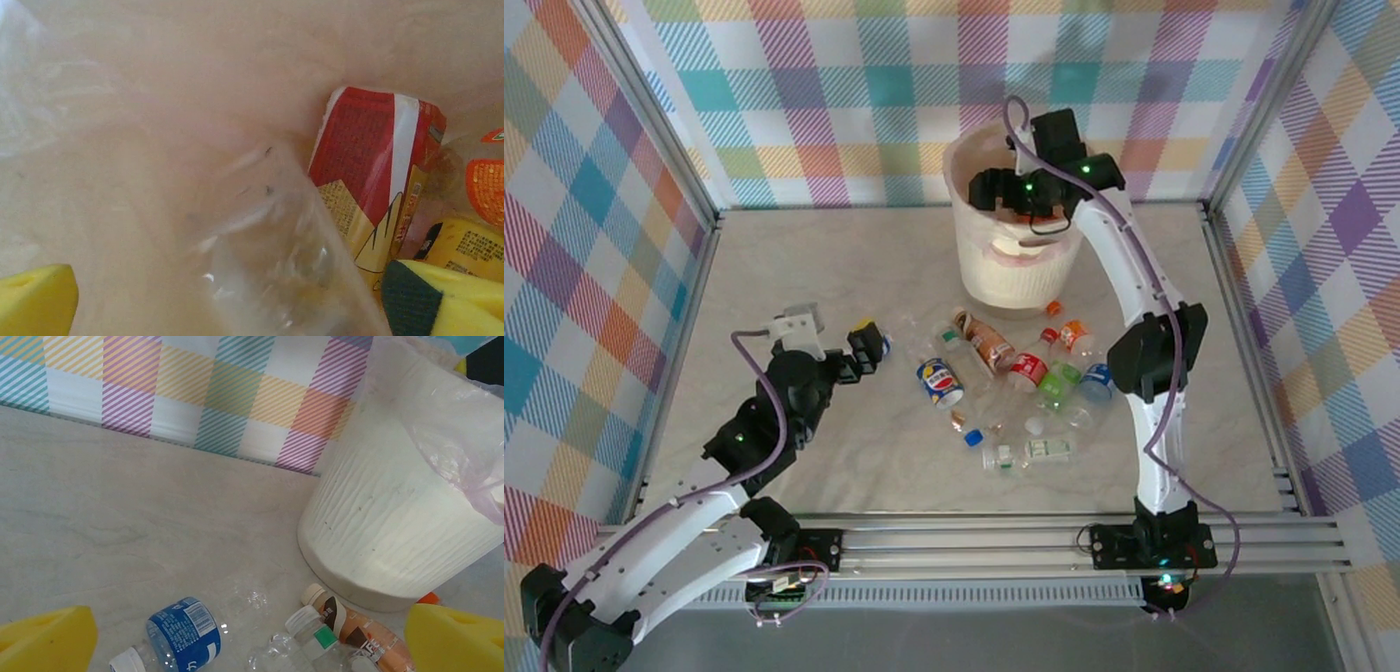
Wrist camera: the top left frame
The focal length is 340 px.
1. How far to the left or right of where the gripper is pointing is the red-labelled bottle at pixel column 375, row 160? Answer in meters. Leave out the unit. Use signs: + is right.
0.08
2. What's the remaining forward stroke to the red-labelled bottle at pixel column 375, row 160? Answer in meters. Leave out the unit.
0.10
